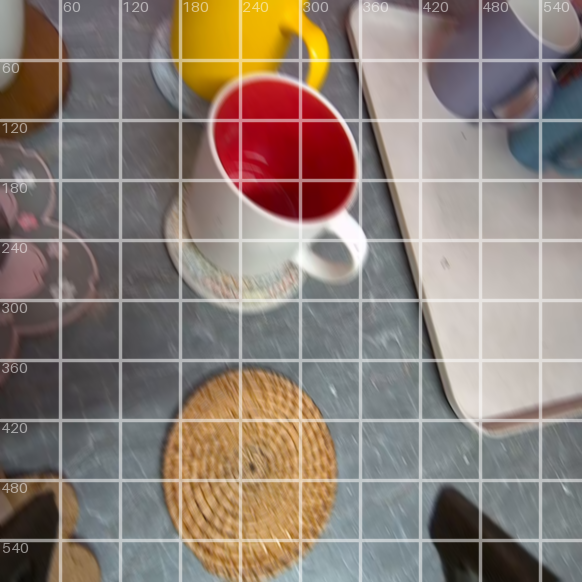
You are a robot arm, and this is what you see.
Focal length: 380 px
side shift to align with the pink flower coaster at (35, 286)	left by 0.12 m
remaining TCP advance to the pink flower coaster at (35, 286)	0.14 m
